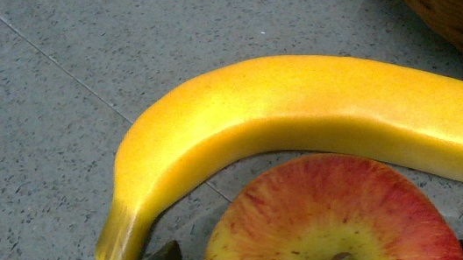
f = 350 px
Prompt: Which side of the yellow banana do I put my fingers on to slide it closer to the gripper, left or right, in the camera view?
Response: right

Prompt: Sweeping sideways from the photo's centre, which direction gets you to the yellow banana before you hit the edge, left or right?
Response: right

